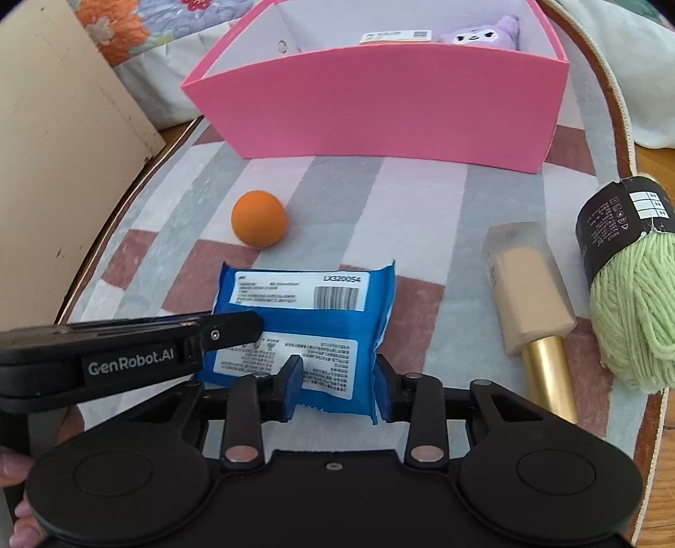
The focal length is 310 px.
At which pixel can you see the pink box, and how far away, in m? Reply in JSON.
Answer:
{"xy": [379, 105], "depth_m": 0.187}

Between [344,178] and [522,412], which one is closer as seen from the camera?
[522,412]

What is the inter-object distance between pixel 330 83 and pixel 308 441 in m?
0.217

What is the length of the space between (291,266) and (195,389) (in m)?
0.138

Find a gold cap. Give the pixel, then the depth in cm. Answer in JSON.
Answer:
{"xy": [550, 376], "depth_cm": 11.9}

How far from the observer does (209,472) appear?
0.050m

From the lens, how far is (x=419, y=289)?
0.183m

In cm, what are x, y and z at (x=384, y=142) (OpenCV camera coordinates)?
(4.0, -11.3, 22.3)

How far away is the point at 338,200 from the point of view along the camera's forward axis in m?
0.231

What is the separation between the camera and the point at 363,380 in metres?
0.143

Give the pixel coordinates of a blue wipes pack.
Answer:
(304, 304)

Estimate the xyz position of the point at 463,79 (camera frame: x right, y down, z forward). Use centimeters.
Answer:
(7.5, -12.1, 14.3)

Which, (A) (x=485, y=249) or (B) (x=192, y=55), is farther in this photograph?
(B) (x=192, y=55)

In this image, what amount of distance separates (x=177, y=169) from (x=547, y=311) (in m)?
0.383

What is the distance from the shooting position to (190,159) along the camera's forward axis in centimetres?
33.4

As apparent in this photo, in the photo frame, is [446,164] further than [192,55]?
No

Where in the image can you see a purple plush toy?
[484, 31]

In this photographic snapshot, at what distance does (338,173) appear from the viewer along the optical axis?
24.4cm

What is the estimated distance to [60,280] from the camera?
0.284 meters

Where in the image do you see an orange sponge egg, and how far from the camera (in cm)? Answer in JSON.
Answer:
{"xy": [258, 218], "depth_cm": 20.7}

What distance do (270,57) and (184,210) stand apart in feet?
0.665

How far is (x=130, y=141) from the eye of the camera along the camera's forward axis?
0.334 m

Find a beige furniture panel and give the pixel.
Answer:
(55, 147)
